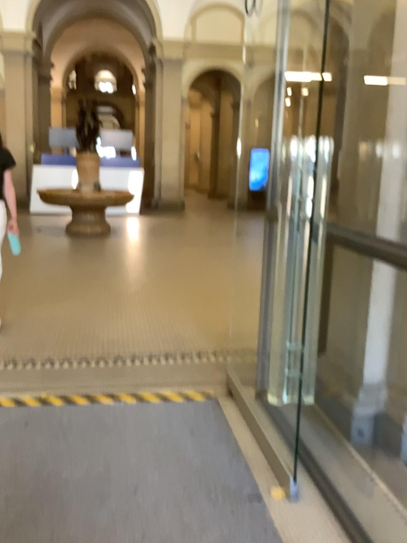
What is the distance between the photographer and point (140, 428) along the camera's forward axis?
10.6 ft

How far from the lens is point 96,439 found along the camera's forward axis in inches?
121

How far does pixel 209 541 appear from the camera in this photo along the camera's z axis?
2.29 meters

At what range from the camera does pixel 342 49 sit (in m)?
3.12

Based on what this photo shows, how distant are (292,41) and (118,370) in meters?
2.39

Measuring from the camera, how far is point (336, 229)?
2400mm

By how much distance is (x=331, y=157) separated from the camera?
10.1 feet

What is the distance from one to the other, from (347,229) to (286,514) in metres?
1.21

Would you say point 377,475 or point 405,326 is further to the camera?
point 405,326

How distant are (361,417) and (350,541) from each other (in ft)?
3.02

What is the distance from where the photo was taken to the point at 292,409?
121 inches

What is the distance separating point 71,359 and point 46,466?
155 cm

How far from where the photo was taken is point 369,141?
10.3 ft

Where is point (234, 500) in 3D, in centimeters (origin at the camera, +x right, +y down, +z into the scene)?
(13, 99, 257)

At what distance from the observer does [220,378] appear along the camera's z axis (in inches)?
158

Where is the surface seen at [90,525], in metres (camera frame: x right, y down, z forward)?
(-0.45, 1.01, 2.35)

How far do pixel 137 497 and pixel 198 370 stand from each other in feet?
5.41

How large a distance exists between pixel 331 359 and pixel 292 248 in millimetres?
1282

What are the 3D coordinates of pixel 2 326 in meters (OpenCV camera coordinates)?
(-1.66, 0.45, 4.85)
